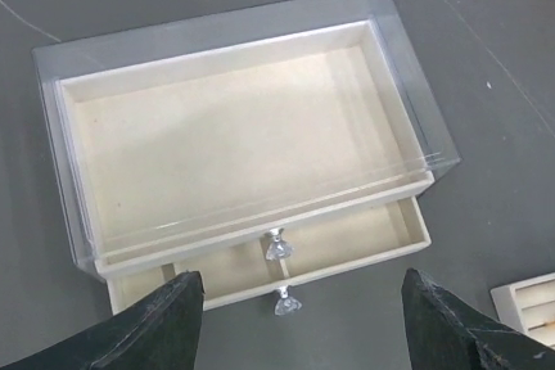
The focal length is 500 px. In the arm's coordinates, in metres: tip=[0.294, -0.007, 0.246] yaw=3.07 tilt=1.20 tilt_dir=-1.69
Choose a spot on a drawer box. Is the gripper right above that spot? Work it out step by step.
Drawer box: at (226, 129)
Spot straight below the gripper: (267, 344)
Gap right in the image ≈ -0.033 m
Gap up in the image ≈ 0.145 m
Image right, in the arm's axes = (cos(yaw), sin(yaw)) = (cos(3.07), sin(3.07)) = (-0.997, 0.072)
Image up, in the arm's axes = (-sin(yaw), cos(yaw)) = (-0.072, -0.997)
Move = gap right × image right + gap up × image up = -0.033 × (-0.997, 0.072) + 0.145 × (-0.072, -0.997) = (0.022, -0.147) m
New position = tip + move = (0.294, -0.007) + (0.022, -0.147) = (0.316, -0.154) m
Length of the move = √(0.022² + (-0.147)²) = 0.149 m
Lined up (within 0.02 m)? 0.149 ≥ 0.02, so no
